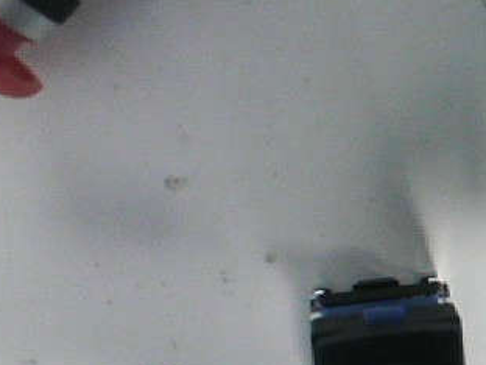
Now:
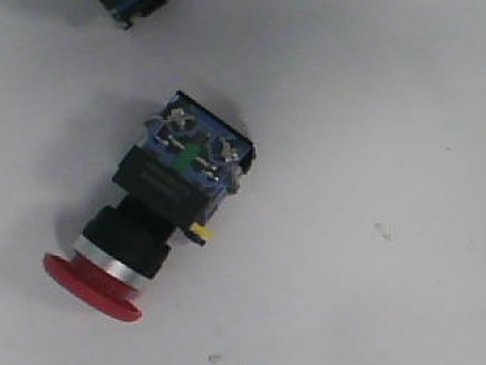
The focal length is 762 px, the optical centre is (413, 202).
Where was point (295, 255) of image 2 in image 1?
[327, 23]
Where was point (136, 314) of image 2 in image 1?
[30, 86]
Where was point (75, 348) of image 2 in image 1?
out of view
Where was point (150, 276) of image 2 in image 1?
[57, 19]
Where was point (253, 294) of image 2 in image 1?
[250, 83]
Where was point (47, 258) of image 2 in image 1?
out of view
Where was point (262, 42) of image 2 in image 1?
out of view
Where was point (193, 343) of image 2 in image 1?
[146, 156]
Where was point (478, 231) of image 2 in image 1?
out of view
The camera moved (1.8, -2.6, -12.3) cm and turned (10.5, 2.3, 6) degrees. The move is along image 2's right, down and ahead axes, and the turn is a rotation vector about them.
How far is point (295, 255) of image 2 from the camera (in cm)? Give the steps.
In image 1: (327, 23)
Lens distortion: small
Without the rotation = (327, 23) rotated by (-10.5, -2.3, -6) degrees = (288, 176)
Parallax in y = 176 - 255 = -79 px
Pixels from centre = 176 - 202 = -26 px
Depth = (focal length · move down - pixels from centre · move ahead) / parallax = (762 · (-2.6) - (-26) · (-12.3)) / (-79) = (-1981.2 - 319.8) / (-79) = -2301 / (-79) = 29.1 cm
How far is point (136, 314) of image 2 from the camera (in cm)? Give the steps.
In image 1: (30, 86)
Lens distortion: small
Without the rotation = (30, 86) rotated by (-10.5, -2.3, -6) degrees = (-9, 268)
Parallax in x = -9 - 136 = -145 px
Pixels from centre = -9 - 413 = -422 px
Depth = (focal length · move right - pixels from centre · move ahead) / parallax = (762 · 1.8 - (-422) · (-12.3)) / (-145) = (1371.6 - 5190.6) / (-145) = -3819 / (-145) = 26.3 cm
